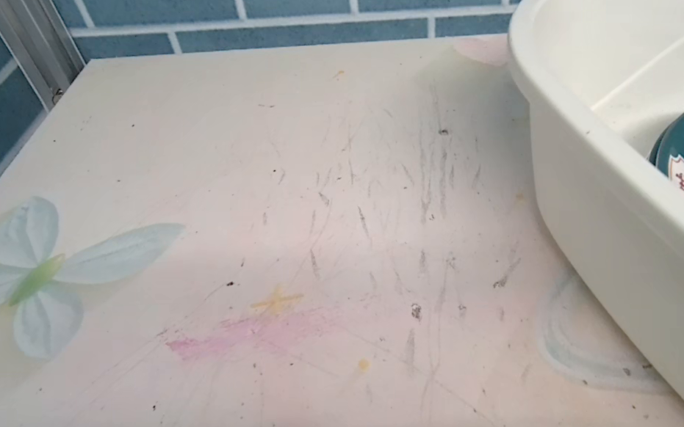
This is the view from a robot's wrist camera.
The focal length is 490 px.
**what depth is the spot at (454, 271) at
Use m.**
0.232 m.

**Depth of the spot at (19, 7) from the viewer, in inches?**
17.4 in.

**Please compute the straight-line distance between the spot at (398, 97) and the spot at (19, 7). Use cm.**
30.2 cm.

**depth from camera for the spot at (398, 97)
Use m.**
0.351 m.

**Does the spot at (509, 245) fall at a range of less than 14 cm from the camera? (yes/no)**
No.

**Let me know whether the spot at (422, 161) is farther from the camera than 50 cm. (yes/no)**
No.

